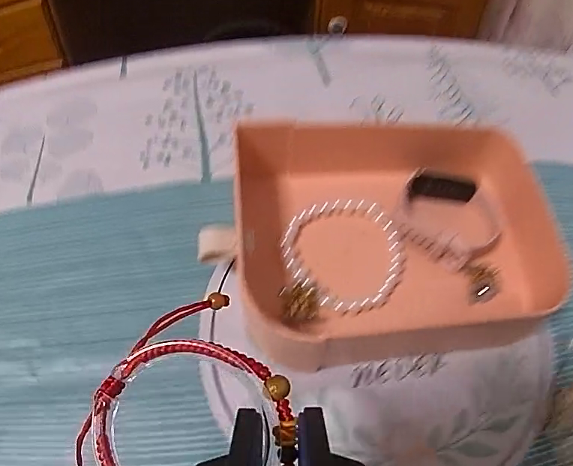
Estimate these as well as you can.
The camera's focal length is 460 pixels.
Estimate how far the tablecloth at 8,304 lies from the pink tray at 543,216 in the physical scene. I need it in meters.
0.321
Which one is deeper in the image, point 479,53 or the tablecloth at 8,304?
point 479,53
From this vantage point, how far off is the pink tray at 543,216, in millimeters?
238
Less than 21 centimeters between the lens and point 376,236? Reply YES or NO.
NO
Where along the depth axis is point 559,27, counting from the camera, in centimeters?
64.7
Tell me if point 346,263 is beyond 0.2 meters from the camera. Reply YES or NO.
YES
